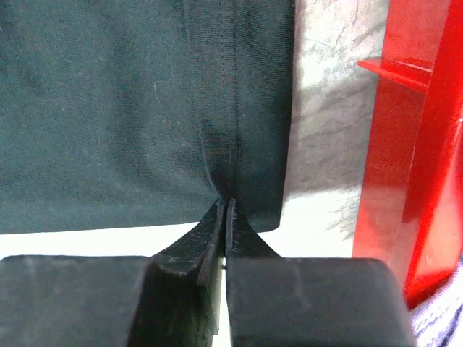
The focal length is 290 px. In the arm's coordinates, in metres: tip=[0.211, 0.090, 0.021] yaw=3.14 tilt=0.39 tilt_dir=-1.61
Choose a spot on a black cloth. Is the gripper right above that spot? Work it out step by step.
Black cloth: at (145, 110)
Where the gripper would land: (227, 196)
Gap right in the picture ≈ -0.039 m
Gap up in the picture ≈ 0.048 m
Picture right, in the arm's axes = (cos(yaw), sin(yaw)) = (cos(3.14), sin(3.14)) = (-1.000, 0.002)
Picture up, in the arm's axes = (-sin(yaw), cos(yaw)) = (-0.002, -1.000)
Move = gap right × picture right + gap up × picture up = -0.039 × (-1.000, 0.002) + 0.048 × (-0.002, -1.000) = (0.039, -0.048) m
New position = tip + move = (0.211, 0.090) + (0.039, -0.048) = (0.250, 0.042) m
Length of the move = √(0.039² + (-0.048)²) = 0.062 m
Lined up (within 0.02 m)? 0.062 ≥ 0.02, so no
